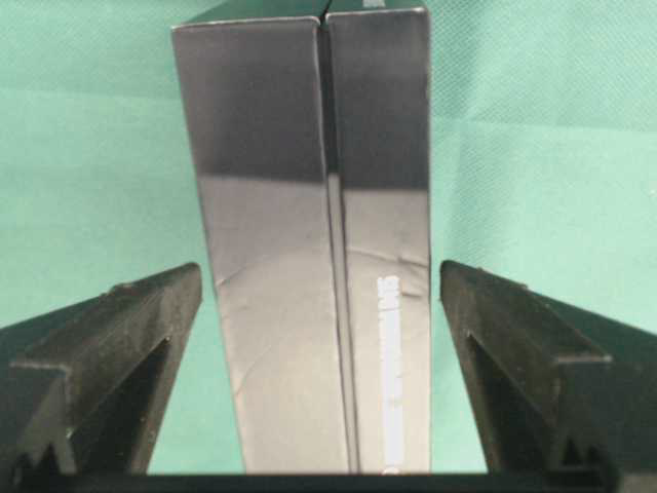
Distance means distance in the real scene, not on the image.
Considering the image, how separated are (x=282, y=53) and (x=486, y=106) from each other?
110 millimetres

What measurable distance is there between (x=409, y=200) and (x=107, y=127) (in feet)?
0.446

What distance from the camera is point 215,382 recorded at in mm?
290

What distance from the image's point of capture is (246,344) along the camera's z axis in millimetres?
173

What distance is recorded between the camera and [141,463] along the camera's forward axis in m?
0.122

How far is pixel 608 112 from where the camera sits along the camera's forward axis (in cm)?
22.7

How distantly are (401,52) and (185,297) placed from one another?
68mm

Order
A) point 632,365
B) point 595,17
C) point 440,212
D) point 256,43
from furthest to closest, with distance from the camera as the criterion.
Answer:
point 440,212
point 595,17
point 256,43
point 632,365

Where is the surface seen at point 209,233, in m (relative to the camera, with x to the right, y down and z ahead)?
(-0.028, -0.005, 0.161)

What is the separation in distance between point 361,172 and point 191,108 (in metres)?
0.040

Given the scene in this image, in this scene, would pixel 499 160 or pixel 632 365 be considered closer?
pixel 632 365

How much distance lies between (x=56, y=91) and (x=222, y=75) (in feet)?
0.389

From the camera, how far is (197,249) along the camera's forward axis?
25.9 cm

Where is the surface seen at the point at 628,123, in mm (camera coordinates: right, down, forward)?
(104, -45, 228)

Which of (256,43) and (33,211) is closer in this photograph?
(256,43)

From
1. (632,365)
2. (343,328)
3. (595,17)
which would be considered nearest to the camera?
(632,365)

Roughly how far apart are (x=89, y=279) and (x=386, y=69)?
0.575 ft

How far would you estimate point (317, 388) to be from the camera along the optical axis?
17.7 centimetres

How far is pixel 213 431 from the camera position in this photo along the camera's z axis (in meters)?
0.303

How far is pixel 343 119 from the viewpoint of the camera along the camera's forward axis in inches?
5.70

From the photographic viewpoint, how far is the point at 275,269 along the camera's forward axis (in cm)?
16.3

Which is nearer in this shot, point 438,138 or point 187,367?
point 438,138

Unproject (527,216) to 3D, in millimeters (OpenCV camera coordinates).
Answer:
(74, -15, 246)
